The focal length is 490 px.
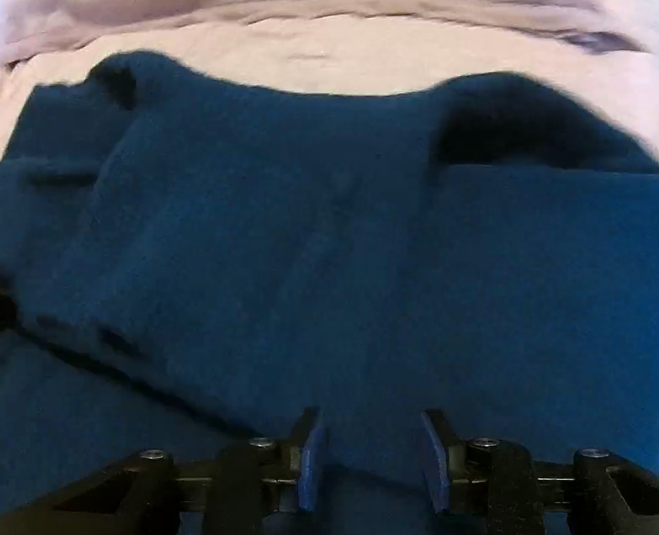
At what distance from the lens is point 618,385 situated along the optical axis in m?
0.132

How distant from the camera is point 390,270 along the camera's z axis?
0.169 meters

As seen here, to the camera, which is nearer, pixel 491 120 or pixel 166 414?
pixel 166 414

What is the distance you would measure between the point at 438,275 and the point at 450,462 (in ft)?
0.275

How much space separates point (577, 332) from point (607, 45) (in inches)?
9.96

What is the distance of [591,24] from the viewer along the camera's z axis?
0.291 meters

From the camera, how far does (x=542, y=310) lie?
0.151 metres

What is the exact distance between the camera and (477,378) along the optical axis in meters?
0.142

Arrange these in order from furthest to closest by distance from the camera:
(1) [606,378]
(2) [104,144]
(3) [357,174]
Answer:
(2) [104,144] → (3) [357,174] → (1) [606,378]

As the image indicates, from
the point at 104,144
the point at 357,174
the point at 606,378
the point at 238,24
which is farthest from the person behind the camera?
the point at 238,24

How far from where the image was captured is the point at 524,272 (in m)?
0.161

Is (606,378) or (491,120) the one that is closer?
(606,378)

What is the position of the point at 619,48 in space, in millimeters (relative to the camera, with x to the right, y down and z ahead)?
(198, -159, 279)

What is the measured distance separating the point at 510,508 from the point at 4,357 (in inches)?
7.61

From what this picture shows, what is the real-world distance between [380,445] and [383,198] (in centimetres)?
9.6

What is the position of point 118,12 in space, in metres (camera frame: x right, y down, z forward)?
(-0.224, -0.268, 0.434)

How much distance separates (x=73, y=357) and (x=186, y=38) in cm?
29.1

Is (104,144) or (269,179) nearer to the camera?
(269,179)

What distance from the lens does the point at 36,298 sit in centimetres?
19.1

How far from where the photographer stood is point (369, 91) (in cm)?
28.0

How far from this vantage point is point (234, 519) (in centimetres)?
6.8

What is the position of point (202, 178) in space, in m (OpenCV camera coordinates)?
(-0.055, -0.039, 0.207)

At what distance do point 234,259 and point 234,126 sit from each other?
0.251 ft
